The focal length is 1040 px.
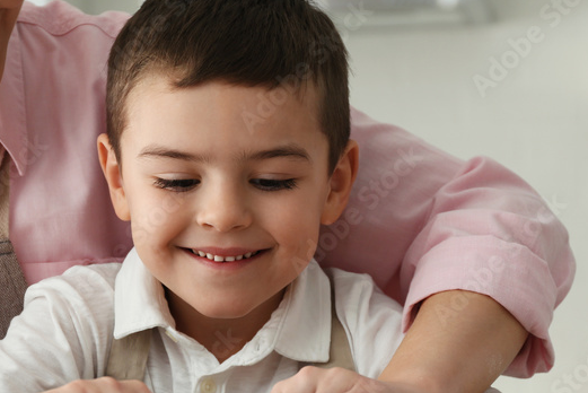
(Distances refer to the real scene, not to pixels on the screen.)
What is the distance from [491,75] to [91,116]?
1.95 metres

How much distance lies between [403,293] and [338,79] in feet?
0.91

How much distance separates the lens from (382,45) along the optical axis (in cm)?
302

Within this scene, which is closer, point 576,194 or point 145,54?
point 145,54

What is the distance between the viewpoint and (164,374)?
3.58 ft

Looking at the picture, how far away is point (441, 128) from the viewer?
3.00 meters

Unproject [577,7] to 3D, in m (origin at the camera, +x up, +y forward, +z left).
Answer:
(0.52, 2.95, -0.78)

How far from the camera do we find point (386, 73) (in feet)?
9.91

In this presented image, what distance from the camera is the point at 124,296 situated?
1.06 meters

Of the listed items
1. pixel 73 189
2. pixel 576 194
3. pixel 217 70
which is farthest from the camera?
pixel 576 194

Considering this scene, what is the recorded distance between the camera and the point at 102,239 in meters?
1.20

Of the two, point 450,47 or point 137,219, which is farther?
point 450,47

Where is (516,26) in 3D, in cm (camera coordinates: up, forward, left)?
(47, 296, -61)

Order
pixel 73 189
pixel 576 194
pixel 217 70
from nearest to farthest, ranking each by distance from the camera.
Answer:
pixel 217 70
pixel 73 189
pixel 576 194

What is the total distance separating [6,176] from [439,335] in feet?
1.72

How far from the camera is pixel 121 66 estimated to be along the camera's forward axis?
1.08 m

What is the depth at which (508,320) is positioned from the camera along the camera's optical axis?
1.01 m

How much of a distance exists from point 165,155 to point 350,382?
0.28m

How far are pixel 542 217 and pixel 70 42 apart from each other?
1.94 ft

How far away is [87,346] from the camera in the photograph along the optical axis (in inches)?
41.2

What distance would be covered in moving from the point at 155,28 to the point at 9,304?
34cm

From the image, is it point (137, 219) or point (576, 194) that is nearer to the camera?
point (137, 219)

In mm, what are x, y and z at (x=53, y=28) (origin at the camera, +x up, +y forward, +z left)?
(205, 1272, 295)
